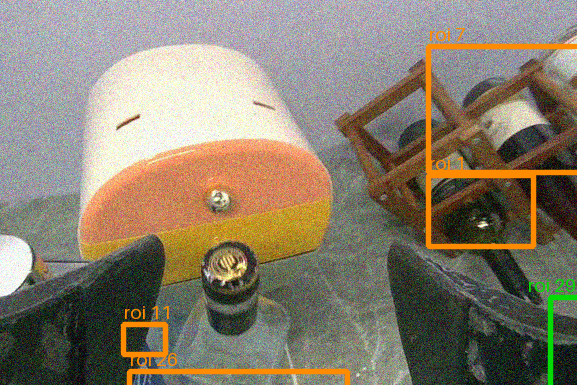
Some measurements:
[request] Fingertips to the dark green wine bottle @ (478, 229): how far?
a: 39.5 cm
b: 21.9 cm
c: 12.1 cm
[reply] a
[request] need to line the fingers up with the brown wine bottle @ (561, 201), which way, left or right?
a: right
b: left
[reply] a
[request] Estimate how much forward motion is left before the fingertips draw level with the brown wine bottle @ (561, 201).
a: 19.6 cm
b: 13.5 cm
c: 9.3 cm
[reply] a
